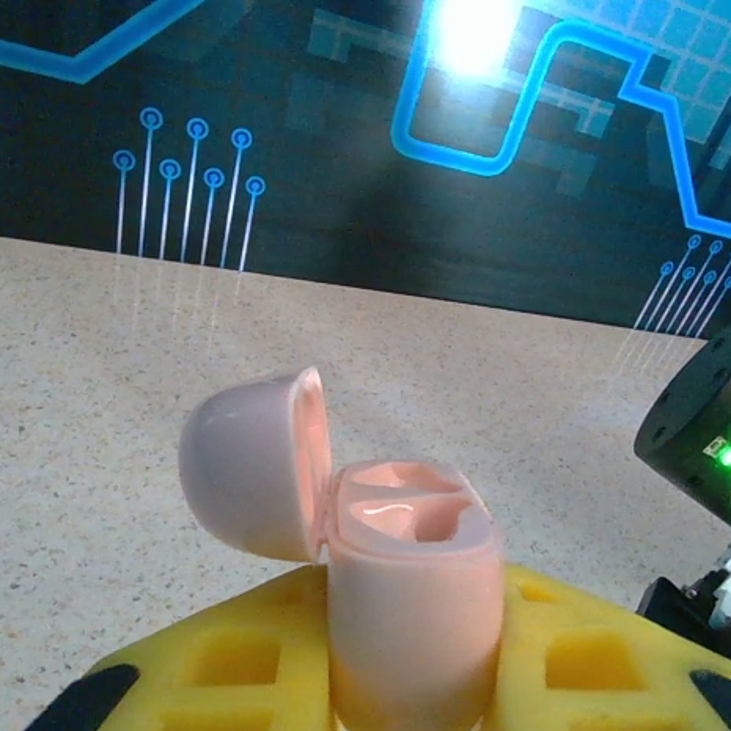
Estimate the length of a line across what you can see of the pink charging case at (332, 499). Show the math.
Actual span ≈ 4.4 cm
Opposite edges: (250, 385), (483, 711)
Apparent span = √((483 − 250)² + (711 − 385)²) = 401 px
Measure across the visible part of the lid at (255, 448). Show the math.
Actual span ≈ 1.9 cm
Opposite edges: (255, 384), (255, 554)
Apparent span = 554 − 384 = 170 px
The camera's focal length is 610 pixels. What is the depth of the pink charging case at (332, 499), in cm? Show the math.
Distance = focal length × actual span / apparent span = 610 × 4.4 / 401 = 6.7 cm
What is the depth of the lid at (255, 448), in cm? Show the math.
Distance = focal length × actual span / apparent span = 610 × 1.9 / 170 = 6.8 cm
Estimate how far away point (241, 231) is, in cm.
58.2
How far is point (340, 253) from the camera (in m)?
0.623
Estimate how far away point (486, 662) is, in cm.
6.5
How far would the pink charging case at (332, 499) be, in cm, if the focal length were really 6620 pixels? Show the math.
Distance = focal length × actual span / apparent span = 6620 × 4.4 / 401 = 72.6 cm
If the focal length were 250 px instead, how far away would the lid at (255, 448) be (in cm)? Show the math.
Distance = focal length × actual span / apparent span = 250 × 1.9 / 170 = 2.8 cm
